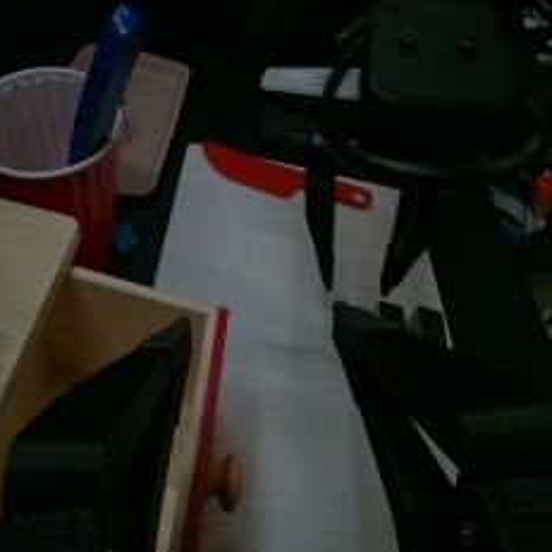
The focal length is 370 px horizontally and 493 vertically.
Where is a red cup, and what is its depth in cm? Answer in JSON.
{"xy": [39, 151], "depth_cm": 28.8}
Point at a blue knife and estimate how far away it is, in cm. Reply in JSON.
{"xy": [111, 80], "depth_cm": 19.8}
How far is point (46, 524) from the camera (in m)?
0.068
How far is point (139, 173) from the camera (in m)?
0.384
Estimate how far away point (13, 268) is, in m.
0.176
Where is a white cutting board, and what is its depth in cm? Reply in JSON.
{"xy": [273, 366], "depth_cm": 28.9}
